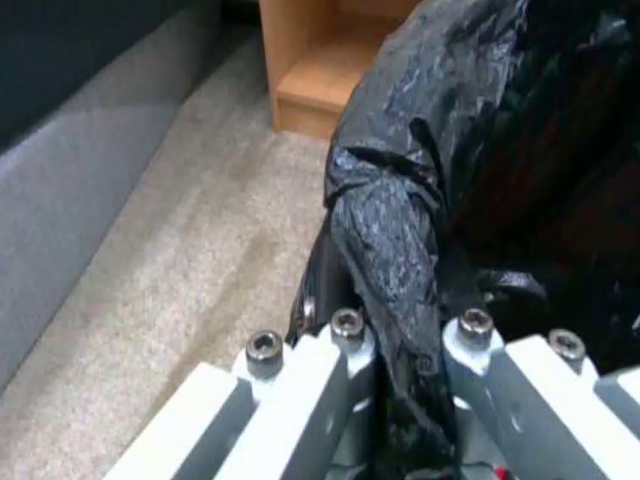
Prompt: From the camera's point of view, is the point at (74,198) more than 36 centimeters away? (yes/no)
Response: yes

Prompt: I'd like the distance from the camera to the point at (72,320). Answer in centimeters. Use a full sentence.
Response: From the lens, the point at (72,320) is about 54.7 centimeters away.

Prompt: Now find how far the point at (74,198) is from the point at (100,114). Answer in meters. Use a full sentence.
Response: The direct distance between the point at (100,114) and the point at (74,198) works out to 0.094 meters.

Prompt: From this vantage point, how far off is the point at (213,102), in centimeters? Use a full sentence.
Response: The point at (213,102) is at a depth of 84.0 centimeters.

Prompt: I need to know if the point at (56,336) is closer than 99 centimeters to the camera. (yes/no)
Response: yes

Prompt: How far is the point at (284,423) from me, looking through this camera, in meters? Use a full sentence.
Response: Measured from the camera, the point at (284,423) is 0.076 meters away.

